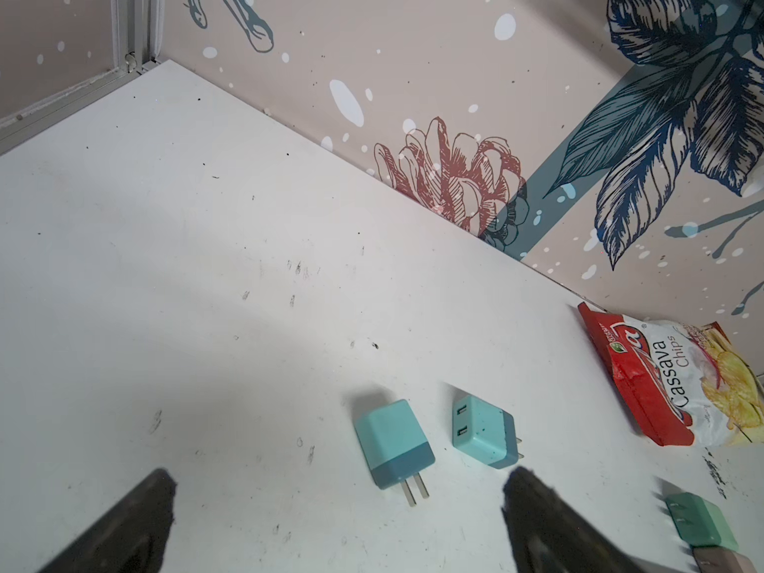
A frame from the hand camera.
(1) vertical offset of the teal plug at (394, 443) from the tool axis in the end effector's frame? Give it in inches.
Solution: Down by 4.0 inches.
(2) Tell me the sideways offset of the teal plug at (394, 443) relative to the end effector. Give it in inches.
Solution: Right by 1.6 inches.
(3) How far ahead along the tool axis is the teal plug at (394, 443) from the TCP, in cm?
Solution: 9.9 centimetres.
